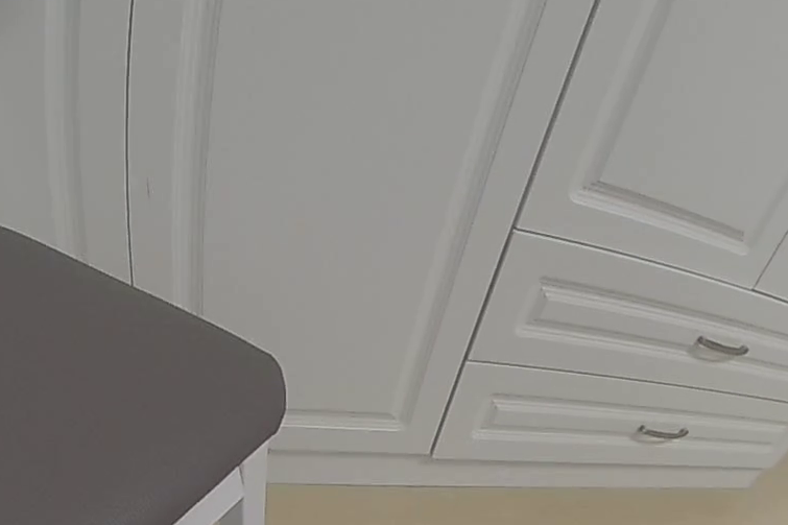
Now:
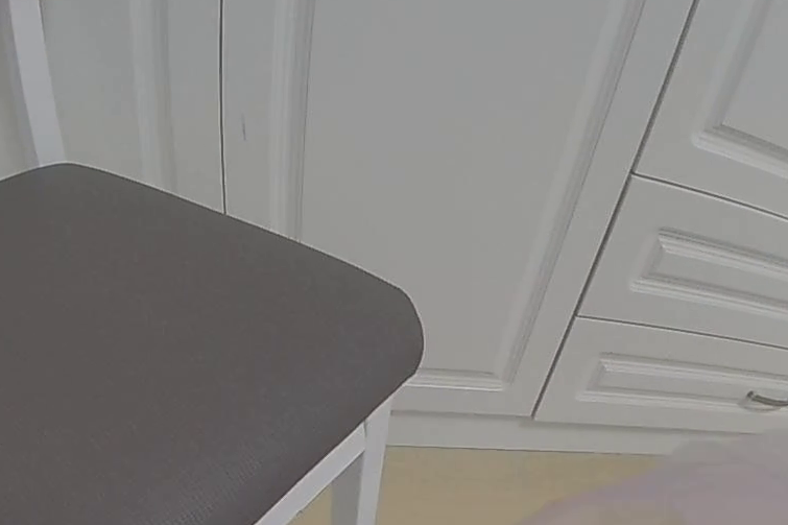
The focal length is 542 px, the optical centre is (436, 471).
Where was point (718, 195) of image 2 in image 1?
[598, 246]
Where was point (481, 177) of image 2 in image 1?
[370, 234]
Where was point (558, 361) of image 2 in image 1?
[452, 402]
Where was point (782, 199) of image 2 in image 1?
[660, 248]
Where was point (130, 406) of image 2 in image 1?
[24, 467]
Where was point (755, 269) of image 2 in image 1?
[637, 313]
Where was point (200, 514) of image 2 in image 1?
out of view
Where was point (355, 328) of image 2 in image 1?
[222, 393]
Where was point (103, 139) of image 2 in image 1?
[17, 194]
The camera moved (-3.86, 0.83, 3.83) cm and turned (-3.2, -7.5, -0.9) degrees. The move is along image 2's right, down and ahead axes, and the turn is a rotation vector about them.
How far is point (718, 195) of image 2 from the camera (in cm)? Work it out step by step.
Same point in image 1: (598, 246)
Lens distortion: too large to triangulate
Depth ≈ 51.5 cm
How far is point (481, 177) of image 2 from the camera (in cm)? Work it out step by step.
Same point in image 1: (370, 234)
Lens distortion: too large to triangulate
Depth ≈ 48.8 cm
